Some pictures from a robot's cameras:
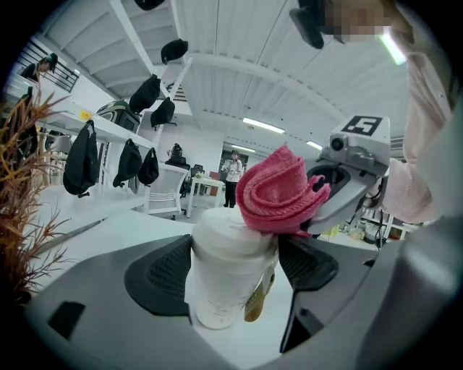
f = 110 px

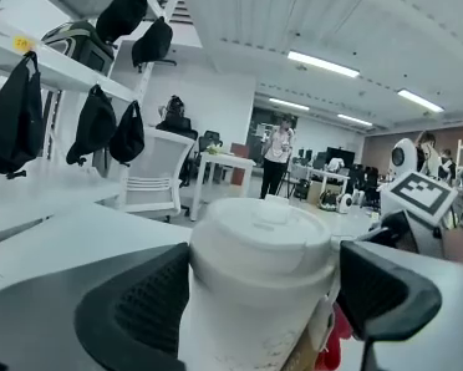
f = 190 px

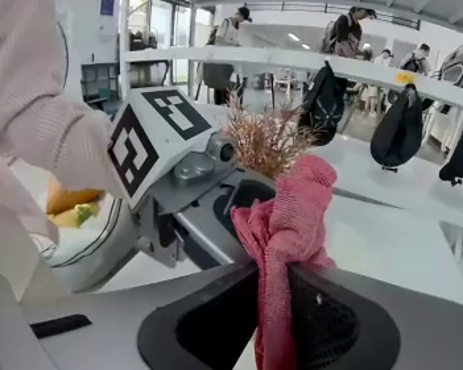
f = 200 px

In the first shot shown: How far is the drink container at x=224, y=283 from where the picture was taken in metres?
0.069
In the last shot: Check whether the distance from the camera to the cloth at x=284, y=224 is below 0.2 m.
yes
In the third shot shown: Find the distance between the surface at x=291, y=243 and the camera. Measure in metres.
0.099
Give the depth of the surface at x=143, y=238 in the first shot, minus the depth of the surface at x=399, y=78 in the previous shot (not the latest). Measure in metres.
-2.070
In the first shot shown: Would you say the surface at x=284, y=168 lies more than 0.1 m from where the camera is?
no
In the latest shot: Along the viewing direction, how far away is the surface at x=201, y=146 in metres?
0.162
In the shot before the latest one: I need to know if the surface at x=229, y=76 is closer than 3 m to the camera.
no
